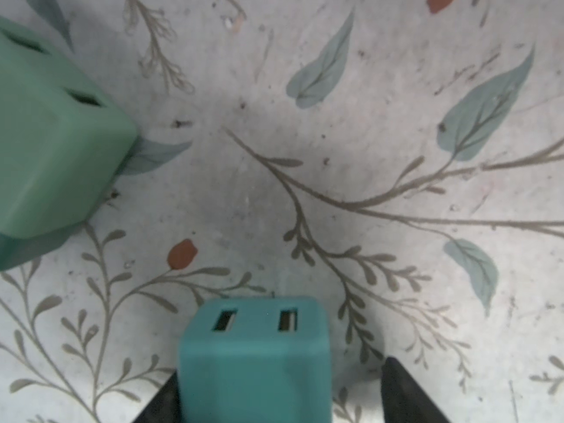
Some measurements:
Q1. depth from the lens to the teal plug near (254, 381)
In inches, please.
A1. 2.8 in.

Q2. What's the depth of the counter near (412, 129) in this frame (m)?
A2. 0.082 m or so.

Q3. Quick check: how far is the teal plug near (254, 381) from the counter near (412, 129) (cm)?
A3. approx 7.5 cm

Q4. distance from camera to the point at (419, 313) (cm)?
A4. Approximately 9.4 cm.

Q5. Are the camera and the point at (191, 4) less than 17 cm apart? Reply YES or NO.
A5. YES

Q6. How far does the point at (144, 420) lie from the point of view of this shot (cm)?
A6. It's about 7.0 cm away.

